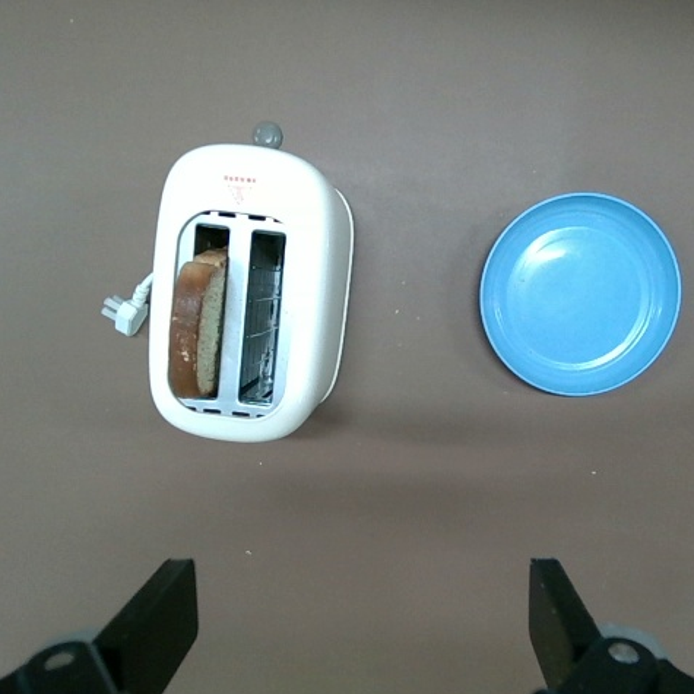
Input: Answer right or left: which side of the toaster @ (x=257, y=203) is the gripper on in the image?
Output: right
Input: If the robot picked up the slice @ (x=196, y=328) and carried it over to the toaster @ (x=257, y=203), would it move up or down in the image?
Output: up
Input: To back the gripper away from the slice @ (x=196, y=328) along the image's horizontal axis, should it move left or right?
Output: right
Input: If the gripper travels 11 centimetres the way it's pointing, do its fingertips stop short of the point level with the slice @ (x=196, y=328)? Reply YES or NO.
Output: YES
